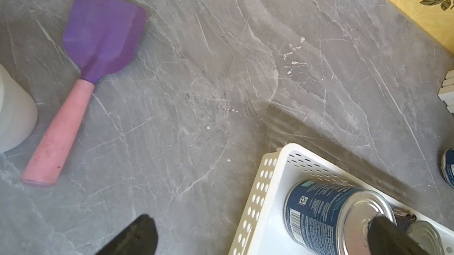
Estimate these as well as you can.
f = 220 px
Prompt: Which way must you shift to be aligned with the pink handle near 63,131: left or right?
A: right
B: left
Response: B

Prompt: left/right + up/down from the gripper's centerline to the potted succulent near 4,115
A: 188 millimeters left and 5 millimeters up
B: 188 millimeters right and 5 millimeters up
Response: A

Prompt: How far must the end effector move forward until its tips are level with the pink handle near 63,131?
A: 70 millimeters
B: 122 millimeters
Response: B

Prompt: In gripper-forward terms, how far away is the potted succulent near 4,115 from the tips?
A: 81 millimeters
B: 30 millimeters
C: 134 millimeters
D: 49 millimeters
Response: A

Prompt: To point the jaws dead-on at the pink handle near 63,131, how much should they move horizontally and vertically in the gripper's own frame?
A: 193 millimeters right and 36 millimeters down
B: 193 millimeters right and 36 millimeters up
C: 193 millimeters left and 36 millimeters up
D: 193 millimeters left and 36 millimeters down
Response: D

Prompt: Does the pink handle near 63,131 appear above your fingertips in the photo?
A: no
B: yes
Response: B

